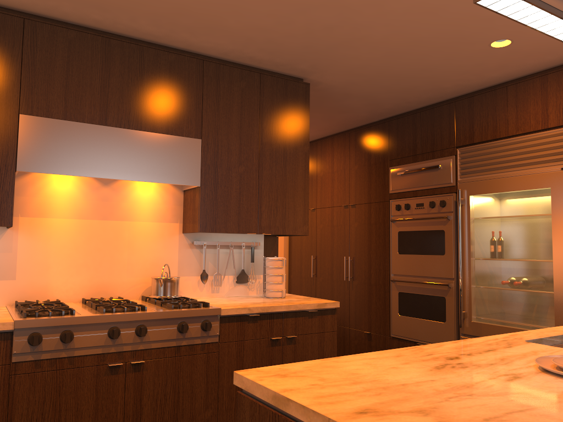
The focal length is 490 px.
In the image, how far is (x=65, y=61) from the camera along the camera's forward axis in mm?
2829

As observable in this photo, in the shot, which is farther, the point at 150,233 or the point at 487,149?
the point at 487,149

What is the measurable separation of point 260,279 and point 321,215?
6.70ft

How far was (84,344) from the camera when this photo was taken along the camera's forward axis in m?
2.47

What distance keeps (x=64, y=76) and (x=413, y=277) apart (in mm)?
3261

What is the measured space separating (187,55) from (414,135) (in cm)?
228

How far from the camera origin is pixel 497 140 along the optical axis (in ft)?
12.5

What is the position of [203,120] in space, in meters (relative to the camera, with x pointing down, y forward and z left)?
(-0.61, 3.27, 0.53)

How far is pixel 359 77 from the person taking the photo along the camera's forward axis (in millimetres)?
3750

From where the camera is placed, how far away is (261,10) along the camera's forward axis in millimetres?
2712

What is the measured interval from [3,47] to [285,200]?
1.98 meters

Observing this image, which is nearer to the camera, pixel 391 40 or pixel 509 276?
pixel 391 40

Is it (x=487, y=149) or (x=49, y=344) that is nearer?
(x=49, y=344)

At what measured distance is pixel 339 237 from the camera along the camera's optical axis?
5.37 m

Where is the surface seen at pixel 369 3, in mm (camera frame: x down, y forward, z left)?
(-1115, 2618, -474)

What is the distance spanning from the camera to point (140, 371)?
2618 millimetres

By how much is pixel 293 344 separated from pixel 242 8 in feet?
6.74

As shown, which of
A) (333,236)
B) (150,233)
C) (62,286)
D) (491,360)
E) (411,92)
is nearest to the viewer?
(491,360)

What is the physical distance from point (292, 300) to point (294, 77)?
66.5 inches

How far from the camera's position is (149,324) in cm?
265

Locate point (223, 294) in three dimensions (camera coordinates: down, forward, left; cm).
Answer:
(62, 361, 43)

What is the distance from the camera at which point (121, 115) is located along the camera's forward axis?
2984mm

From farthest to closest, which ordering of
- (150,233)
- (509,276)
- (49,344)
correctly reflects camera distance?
1. (509,276)
2. (150,233)
3. (49,344)
